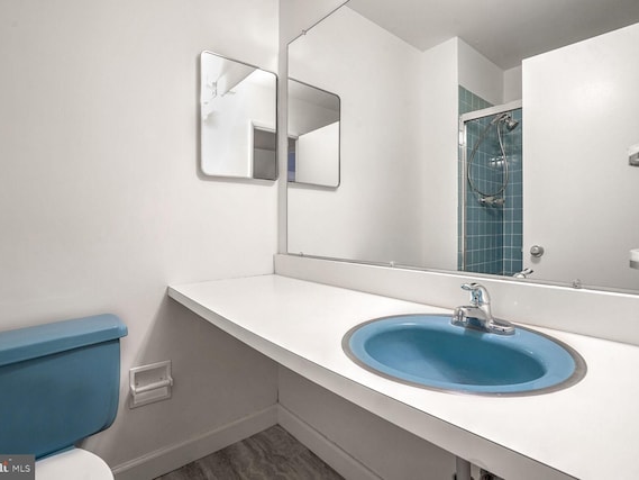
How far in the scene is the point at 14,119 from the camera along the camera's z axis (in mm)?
1079

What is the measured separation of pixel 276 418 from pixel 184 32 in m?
1.93

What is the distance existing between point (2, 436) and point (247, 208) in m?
1.17

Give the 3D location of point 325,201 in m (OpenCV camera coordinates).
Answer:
(0.03, -0.19, 1.60)

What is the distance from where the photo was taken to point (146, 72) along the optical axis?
52.7 inches

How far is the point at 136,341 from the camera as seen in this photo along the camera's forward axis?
1.35 meters

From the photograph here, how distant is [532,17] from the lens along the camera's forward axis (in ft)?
3.00

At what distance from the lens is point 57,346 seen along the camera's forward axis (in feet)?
3.32

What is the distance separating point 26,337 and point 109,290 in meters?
0.30

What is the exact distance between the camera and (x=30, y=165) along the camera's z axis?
111 cm

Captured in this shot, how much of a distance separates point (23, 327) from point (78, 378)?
275 millimetres

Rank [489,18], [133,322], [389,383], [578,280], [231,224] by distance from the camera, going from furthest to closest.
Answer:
[231,224] → [133,322] → [489,18] → [578,280] → [389,383]

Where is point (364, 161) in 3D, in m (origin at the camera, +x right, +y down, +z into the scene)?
(0.19, -0.34, 1.42)

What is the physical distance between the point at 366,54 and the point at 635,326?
130 centimetres

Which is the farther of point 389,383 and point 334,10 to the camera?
point 334,10

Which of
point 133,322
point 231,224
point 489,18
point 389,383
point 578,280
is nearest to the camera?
point 389,383

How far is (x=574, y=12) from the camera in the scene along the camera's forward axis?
2.77ft

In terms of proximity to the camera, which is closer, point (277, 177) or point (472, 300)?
point (472, 300)

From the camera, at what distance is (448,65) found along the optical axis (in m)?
1.13

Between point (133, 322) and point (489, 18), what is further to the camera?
point (133, 322)

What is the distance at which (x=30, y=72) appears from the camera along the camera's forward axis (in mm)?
1102

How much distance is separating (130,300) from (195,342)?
0.35m

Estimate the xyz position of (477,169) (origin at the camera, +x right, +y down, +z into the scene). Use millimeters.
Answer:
(503, -225, 1053)
